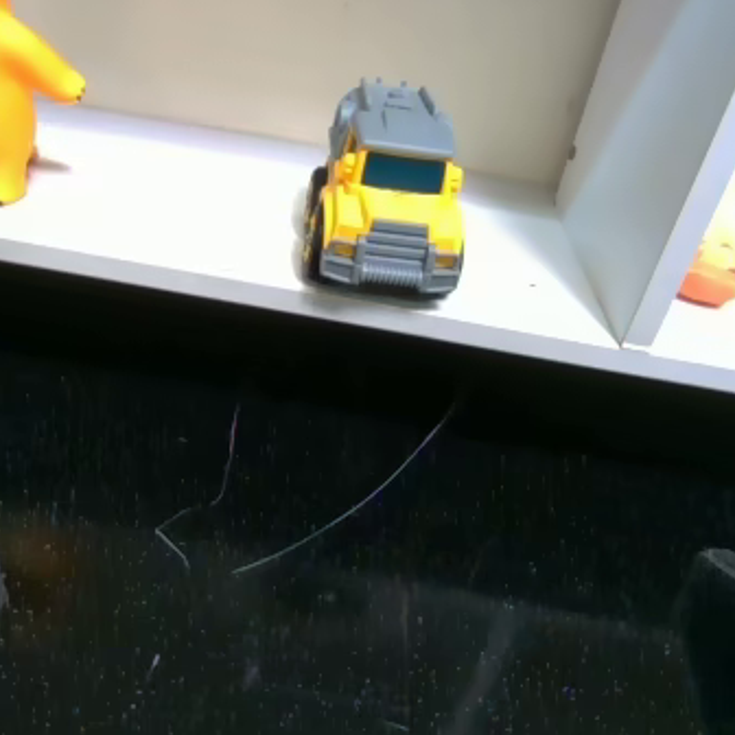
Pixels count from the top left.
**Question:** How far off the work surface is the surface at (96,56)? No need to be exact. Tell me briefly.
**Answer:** It's 12cm up.

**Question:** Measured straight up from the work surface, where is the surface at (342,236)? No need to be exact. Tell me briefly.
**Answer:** It's 12cm up.

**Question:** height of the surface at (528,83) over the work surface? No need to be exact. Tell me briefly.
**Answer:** It's 15cm up.

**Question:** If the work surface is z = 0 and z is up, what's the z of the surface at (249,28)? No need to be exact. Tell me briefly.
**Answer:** Its height is 15cm.

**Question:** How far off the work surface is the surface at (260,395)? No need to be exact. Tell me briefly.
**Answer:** It's 0cm up.

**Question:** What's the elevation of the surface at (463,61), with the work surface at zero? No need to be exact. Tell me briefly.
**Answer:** Its height is 16cm.

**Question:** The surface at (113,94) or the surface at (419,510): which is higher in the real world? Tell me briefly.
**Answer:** The surface at (113,94) is higher.

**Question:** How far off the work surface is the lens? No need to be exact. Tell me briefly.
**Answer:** The camera is at 23cm.

